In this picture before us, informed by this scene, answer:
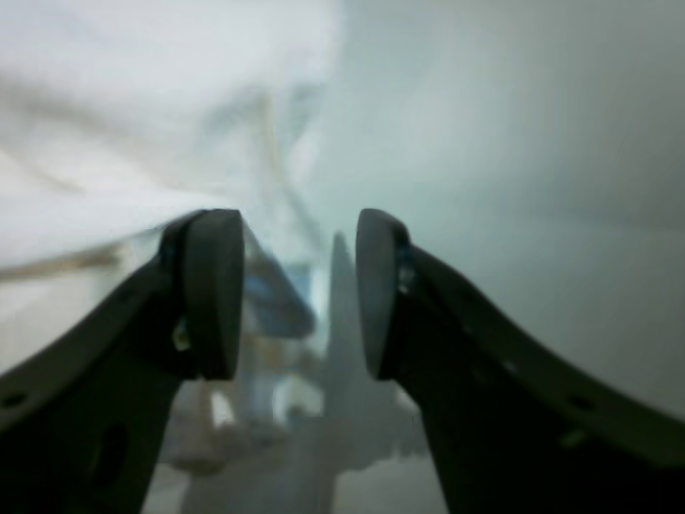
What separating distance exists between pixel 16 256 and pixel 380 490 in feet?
0.568

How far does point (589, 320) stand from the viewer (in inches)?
8.07

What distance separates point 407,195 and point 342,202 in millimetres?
28

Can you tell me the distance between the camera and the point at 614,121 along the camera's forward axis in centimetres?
18.8

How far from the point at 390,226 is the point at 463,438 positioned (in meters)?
0.045

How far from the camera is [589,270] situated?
7.87 inches

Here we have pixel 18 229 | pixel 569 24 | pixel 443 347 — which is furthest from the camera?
pixel 569 24

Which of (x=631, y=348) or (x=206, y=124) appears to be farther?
(x=631, y=348)

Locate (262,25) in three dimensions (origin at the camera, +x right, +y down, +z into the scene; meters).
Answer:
(-0.028, -0.079, 0.136)

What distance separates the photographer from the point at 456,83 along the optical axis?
0.529ft

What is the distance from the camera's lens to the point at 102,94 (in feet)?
0.405

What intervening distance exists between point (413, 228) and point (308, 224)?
4.5 cm

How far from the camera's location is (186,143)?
0.445 ft

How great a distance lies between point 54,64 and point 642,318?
0.277m

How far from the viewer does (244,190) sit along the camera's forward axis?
14.4cm

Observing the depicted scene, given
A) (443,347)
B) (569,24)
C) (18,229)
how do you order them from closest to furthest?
(443,347) < (18,229) < (569,24)

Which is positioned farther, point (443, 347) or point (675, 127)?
point (675, 127)

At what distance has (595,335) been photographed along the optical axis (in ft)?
0.680

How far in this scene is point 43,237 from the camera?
125mm

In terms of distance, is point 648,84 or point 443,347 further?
point 648,84

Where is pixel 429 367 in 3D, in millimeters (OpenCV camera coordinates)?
(17, 22, 80)

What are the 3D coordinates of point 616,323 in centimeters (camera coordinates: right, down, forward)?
(13.9, 3.4, 21.1)

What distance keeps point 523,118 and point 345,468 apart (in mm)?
169
